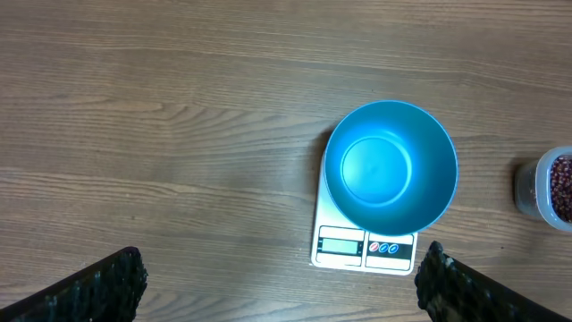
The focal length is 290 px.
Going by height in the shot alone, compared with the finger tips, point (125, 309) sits lower.
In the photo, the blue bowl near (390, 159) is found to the right of the gripper.
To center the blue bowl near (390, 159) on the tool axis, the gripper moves 5.8 inches to the right and 4.3 inches down.
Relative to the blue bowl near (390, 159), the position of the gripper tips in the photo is lower.
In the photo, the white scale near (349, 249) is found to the right of the gripper.
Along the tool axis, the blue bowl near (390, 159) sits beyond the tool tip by 12.1 inches.
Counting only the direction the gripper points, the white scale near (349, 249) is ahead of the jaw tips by 10.0 inches.
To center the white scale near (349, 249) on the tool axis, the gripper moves 3.6 inches to the right and 9.0 inches down.
